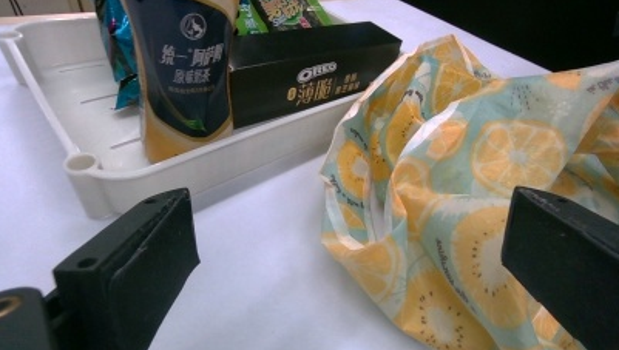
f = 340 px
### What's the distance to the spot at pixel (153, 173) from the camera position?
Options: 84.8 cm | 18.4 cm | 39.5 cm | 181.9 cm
18.4 cm

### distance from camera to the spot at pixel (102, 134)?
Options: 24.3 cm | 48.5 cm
24.3 cm

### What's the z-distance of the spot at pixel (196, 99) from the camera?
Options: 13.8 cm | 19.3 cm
19.3 cm

